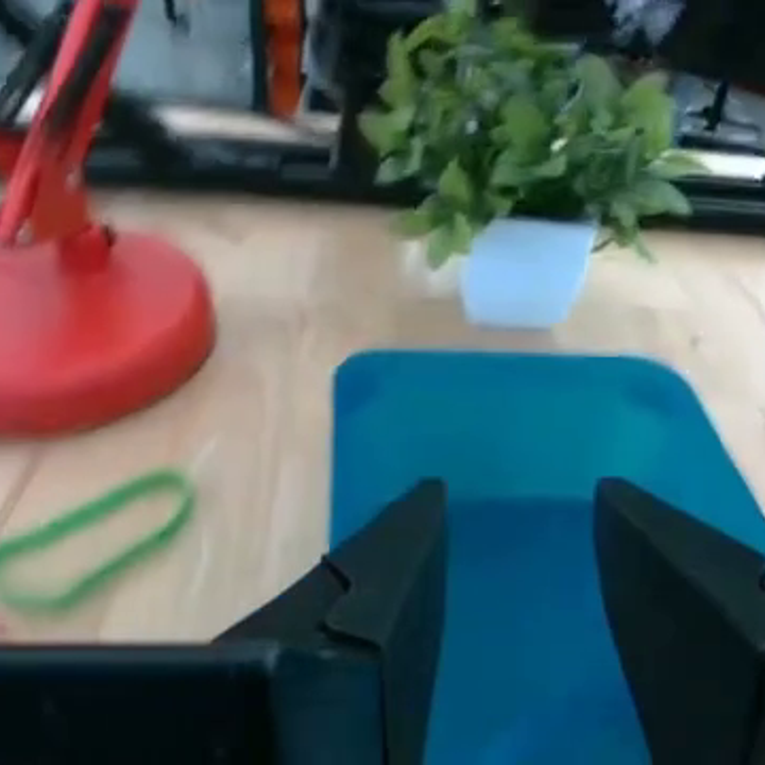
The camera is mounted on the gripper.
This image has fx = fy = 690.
fingertips to the small potted plant, forward component along the tool axis only?

roughly 22.5 centimeters

